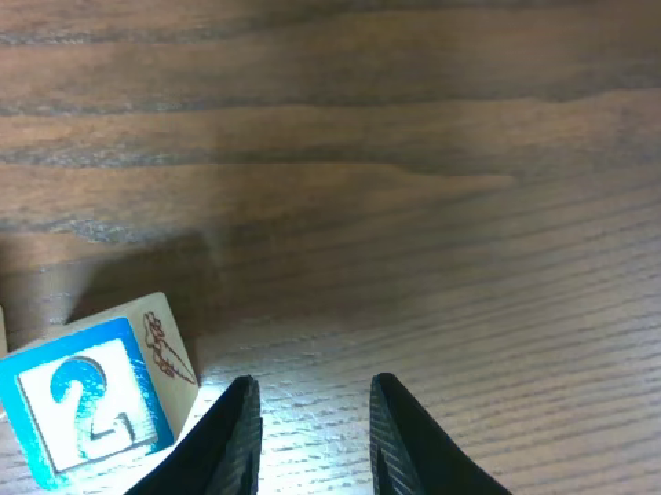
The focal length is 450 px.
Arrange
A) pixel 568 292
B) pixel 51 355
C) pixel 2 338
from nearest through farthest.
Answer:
pixel 51 355 → pixel 2 338 → pixel 568 292

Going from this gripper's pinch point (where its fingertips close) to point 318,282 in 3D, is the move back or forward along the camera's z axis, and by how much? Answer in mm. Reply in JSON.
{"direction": "forward", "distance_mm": 27}

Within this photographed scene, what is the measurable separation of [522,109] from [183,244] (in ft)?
0.33

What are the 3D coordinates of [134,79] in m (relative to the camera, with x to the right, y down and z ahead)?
(-0.051, -0.044, 0.113)

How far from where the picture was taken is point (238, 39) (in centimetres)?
11.6

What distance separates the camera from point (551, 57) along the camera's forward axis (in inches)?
4.97

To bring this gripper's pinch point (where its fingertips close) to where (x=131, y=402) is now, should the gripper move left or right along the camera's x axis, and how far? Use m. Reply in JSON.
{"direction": "left", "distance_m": 0.035}

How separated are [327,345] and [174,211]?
0.06m

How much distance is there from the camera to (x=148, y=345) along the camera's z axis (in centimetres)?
9.2

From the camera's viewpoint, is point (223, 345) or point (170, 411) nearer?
point (170, 411)

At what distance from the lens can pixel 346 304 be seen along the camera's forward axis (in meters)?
0.12

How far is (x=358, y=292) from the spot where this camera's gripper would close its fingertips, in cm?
3.8

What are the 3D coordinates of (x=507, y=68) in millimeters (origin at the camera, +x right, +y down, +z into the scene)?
(49, -50, 125)

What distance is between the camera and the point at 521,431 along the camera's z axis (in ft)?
0.43

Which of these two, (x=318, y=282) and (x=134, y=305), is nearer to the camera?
(x=134, y=305)

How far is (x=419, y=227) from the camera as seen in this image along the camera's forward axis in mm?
125

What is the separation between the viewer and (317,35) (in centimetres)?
11.8

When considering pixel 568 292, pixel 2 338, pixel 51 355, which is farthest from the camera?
pixel 568 292

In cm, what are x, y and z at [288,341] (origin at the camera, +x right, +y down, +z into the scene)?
(-1.2, 2.6, 12.2)

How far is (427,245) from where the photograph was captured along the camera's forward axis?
125 mm

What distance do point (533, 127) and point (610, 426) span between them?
91 millimetres

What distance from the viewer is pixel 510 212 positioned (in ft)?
0.42

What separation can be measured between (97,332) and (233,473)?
0.124ft

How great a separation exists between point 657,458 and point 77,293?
0.570 feet

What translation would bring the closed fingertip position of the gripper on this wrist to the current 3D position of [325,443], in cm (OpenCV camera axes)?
(0.3, 2.1, 3.0)

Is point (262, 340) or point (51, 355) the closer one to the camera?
point (51, 355)

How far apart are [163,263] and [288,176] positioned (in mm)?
41
